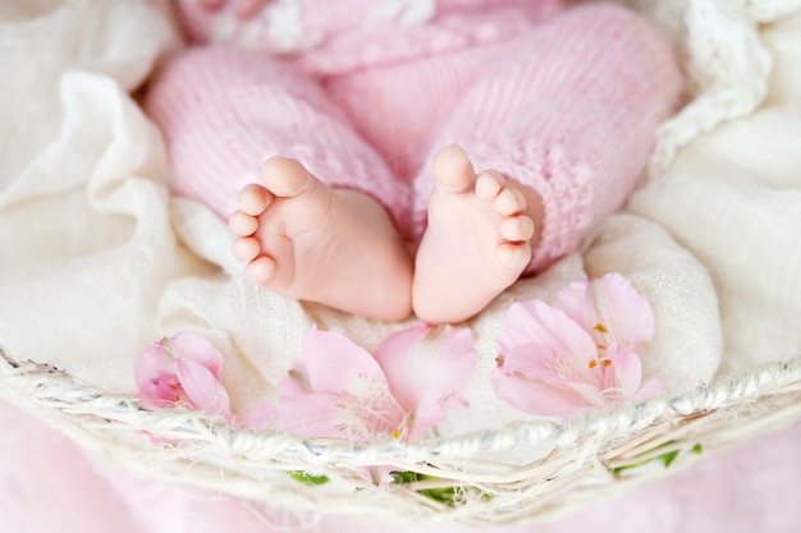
Query: How far away does the pink flower at column 376, row 384 sit from the point where this was shot? Reply in plain English.
Result: It's 0.452 m away.
